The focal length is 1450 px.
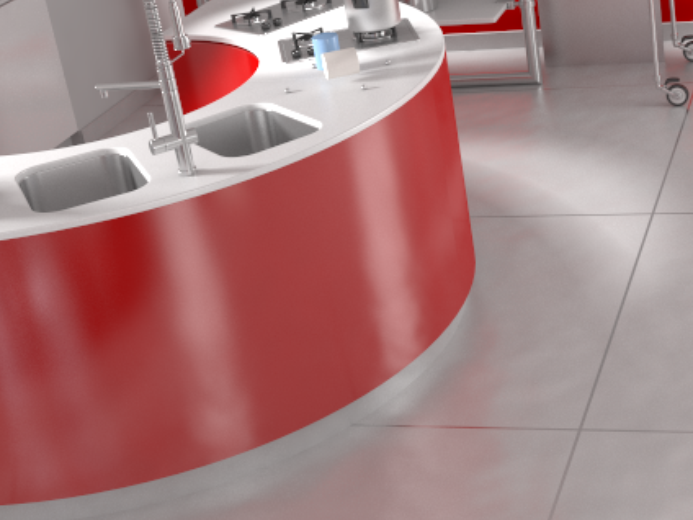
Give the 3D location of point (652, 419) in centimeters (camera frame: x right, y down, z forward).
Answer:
(86, 45, 404)

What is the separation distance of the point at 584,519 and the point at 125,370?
1.26 metres

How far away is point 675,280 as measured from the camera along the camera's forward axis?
4.80 meters

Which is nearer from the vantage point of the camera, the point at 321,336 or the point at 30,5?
the point at 321,336

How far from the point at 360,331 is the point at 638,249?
4.39 feet

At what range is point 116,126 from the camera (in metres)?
7.36

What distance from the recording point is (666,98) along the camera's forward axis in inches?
254

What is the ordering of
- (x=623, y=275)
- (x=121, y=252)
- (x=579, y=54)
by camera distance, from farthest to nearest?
(x=579, y=54), (x=623, y=275), (x=121, y=252)

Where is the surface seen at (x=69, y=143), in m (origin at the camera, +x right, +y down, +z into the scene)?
(-1.32, -0.56, 7.11)

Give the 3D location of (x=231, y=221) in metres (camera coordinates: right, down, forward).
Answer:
(-0.30, -0.10, 3.86)

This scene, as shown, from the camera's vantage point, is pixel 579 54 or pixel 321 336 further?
pixel 579 54

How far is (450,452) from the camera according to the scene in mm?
4079

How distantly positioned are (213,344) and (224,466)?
40 cm

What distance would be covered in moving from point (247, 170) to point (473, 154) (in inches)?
98.3

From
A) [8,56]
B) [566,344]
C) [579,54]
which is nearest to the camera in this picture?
[566,344]

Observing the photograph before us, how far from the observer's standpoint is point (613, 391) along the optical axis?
13.8 ft

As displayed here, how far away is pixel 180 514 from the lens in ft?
13.2

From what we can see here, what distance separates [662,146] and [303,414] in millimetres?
2462

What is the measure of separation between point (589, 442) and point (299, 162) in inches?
43.7

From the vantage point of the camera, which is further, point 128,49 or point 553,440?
point 128,49

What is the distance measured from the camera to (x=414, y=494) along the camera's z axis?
12.9ft

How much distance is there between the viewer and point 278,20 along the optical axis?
5.15m

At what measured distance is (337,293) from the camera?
411 centimetres
